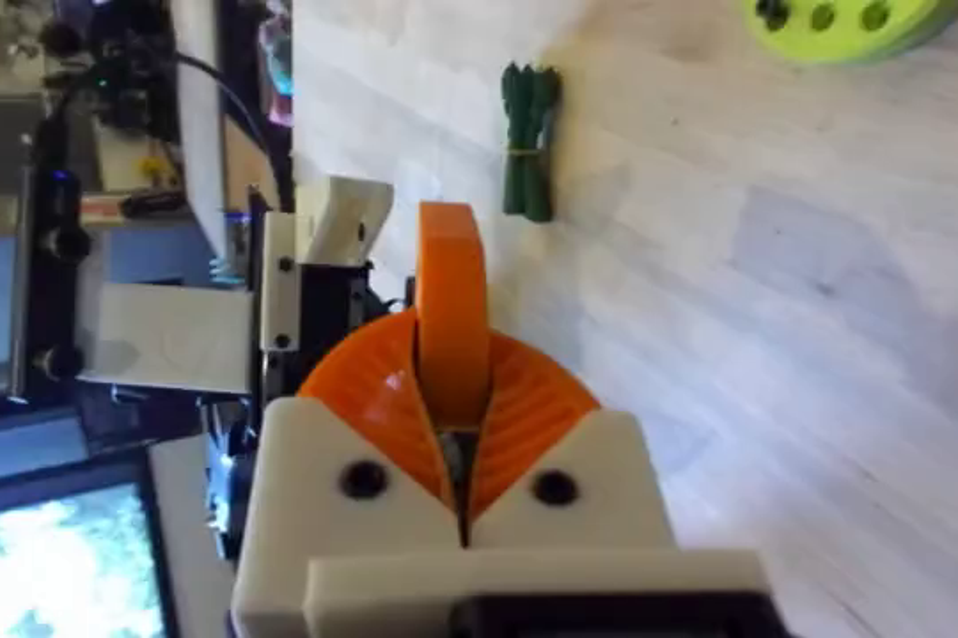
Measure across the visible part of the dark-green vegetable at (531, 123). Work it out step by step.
Real size ≈ 9.5 cm
Edge pixels: (531, 66), (531, 220)
Size in pixels = 220 − 66 = 154 px
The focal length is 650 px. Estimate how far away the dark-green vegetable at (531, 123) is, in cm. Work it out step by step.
Depth = focal length × real size / size in pixels = 650 × 9.5 / 154 = 40.1 cm
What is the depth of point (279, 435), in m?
0.154
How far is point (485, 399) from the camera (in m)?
0.176
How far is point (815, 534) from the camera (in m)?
0.286
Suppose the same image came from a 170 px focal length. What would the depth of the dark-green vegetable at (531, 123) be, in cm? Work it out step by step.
Depth = focal length × real size / size in pixels = 170 × 9.5 / 154 = 10.5 cm
